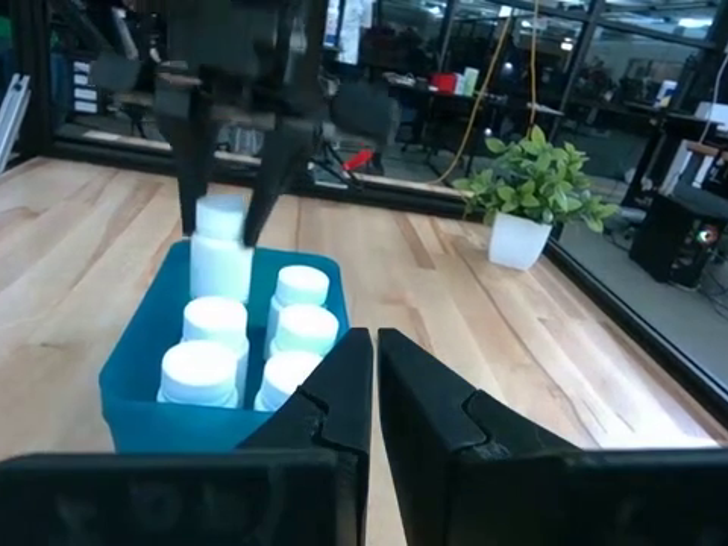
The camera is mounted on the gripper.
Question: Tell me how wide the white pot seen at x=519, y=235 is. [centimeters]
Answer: In reality, the white pot seen at x=519, y=235 is 6.0 centimeters wide.

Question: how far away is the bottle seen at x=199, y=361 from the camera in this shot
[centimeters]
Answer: In this image, the depth of the bottle seen at x=199, y=361 is roughly 22.7 centimeters.

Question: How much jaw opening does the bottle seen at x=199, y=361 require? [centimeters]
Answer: To grasp the bottle seen at x=199, y=361, the gripper must open about 3.1 centimeters.

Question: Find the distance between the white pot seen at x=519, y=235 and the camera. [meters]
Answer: The estimated depth of the white pot seen at x=519, y=235 from the camera is 0.586 meters.

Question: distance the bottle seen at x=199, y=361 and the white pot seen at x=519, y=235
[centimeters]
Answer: Going straight from the bottle seen at x=199, y=361 to the white pot seen at x=519, y=235 covers 46.3 centimeters.

